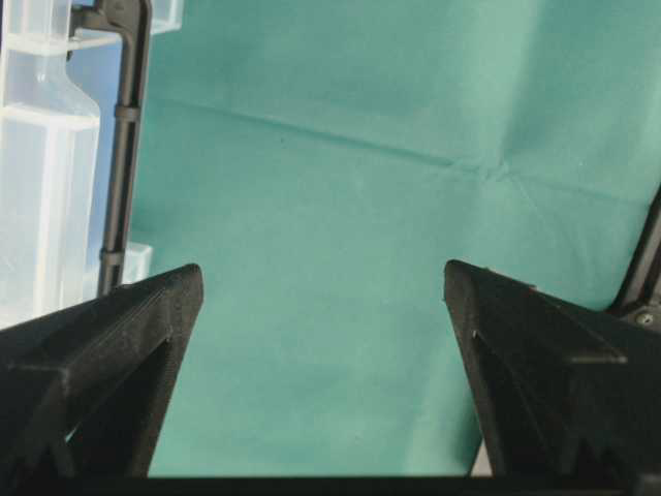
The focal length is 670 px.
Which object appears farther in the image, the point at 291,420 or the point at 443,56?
the point at 291,420

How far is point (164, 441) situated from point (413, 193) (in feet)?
0.76

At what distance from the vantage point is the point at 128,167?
275 millimetres

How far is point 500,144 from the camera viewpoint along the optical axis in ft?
1.22

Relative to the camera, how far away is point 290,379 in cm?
42.5

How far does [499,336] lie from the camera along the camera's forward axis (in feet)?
0.40

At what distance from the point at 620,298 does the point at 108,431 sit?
13.62 inches

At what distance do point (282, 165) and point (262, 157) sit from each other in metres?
0.01

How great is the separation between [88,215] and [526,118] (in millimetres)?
244

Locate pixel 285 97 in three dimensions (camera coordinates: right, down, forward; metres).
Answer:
(-0.022, -0.088, 0.368)

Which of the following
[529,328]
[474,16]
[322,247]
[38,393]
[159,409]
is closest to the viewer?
[38,393]

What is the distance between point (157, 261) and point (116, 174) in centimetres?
13.7

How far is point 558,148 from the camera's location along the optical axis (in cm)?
37.0

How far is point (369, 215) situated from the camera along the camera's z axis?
38.8cm

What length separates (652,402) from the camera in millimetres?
81

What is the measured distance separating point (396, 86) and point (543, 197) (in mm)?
105

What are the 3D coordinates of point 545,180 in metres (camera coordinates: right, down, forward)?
(0.123, -0.043, 0.376)

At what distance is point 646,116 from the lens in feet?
1.19

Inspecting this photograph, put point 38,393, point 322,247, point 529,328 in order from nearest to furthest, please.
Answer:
point 38,393 < point 529,328 < point 322,247

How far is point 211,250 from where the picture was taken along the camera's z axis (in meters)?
0.40

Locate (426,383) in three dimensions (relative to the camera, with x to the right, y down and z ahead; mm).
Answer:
(63, 79, 422)

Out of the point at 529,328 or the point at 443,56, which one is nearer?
the point at 529,328

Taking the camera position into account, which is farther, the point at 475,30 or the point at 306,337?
the point at 306,337
